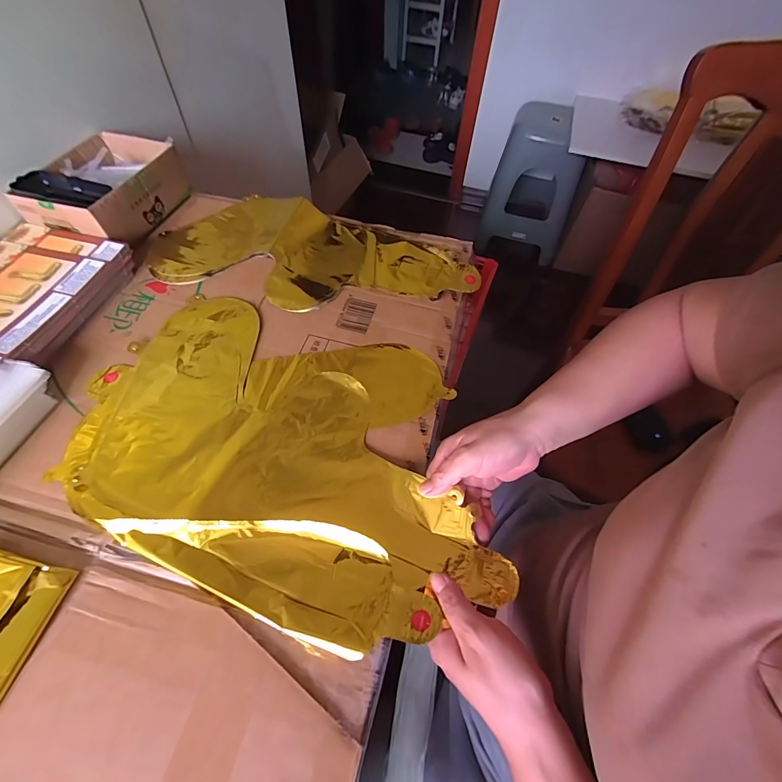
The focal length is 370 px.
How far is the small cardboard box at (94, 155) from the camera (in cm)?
52.8
